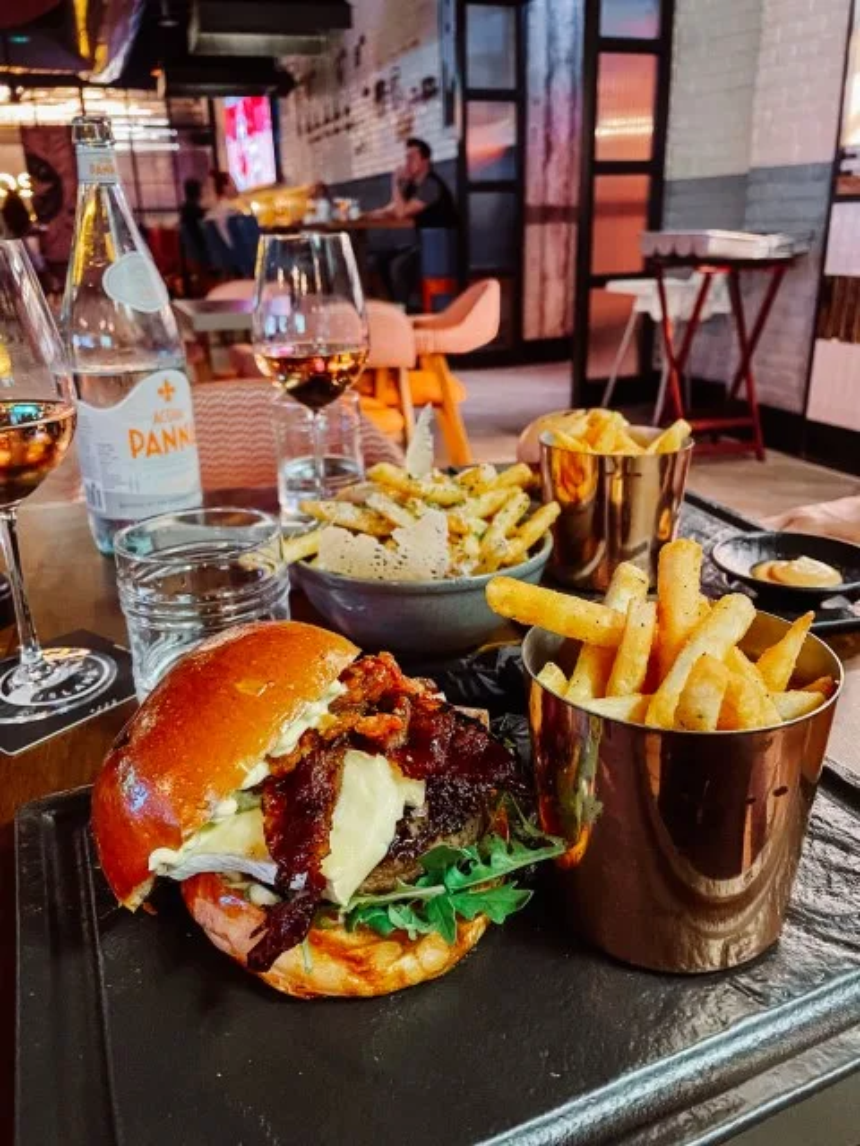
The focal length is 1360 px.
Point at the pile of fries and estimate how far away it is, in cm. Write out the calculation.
Pixel: (667, 649)
Endpoints: (488, 598), (828, 695)
Apparent size = sqrt((828 - 488)^2 + (695 - 598)^2) = 354 px
True size: about 10.1 cm
Depth = focal length * true size / apparent size = 1360 * 10.1 / 354 = 38.8 cm
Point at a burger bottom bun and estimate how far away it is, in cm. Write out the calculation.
Pixel: (326, 948)
Endpoints: (190, 912), (448, 969)
Apparent size = sqrt((448 - 190)^2 + (969 - 912)^2) = 264 px
True size: about 7.3 cm
Depth = focal length * true size / apparent size = 1360 * 7.3 / 264 = 37.6 cm
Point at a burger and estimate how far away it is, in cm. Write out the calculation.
Pixel: (316, 812)
Endpoints: (119, 740), (527, 890)
Apparent size = sqrt((527 - 119)^2 + (890 - 740)^2) = 435 px
True size: about 12.3 cm
Depth = focal length * true size / apparent size = 1360 * 12.3 / 435 = 38.5 cm
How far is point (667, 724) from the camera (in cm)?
36.3
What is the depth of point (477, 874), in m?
0.385
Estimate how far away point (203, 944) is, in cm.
39.7
